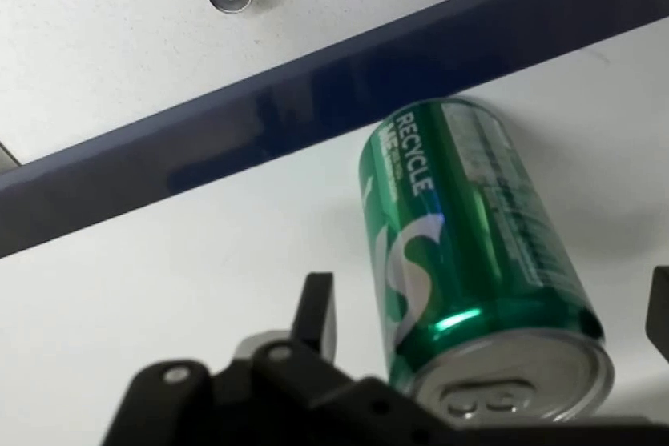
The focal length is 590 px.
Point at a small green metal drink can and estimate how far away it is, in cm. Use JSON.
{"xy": [473, 241], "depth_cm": 15.3}
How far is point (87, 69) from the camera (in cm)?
85.6
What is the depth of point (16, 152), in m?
0.94
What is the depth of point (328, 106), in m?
0.23
